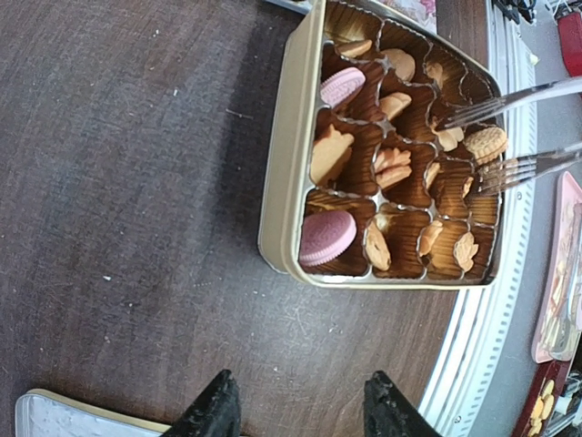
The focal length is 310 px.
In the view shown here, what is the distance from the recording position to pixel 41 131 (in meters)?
0.14

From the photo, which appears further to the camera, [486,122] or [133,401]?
[486,122]

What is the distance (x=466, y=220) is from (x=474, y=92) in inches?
4.48

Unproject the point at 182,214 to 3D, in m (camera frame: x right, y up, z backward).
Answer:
(-0.069, 0.008, -0.174)

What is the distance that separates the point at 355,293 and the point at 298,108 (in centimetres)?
13.7

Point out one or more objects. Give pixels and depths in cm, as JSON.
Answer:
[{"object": "ridged tan cookie", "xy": [486, 142], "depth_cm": 20.0}]

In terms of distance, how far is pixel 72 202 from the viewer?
147 mm

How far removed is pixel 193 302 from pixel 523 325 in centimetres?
41.0

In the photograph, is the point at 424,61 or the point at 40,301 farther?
the point at 424,61

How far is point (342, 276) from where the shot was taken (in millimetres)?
155

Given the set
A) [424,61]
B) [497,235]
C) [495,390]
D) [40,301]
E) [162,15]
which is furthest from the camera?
[495,390]

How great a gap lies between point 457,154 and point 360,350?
167 mm

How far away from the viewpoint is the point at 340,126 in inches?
6.55

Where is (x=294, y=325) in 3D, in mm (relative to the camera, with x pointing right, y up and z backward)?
(-3, -67, -203)

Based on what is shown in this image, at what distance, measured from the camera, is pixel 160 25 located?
0.527 ft

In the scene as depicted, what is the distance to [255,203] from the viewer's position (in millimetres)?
191

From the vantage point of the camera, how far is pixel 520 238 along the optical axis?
0.31 metres

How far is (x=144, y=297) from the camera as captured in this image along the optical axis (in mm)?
165
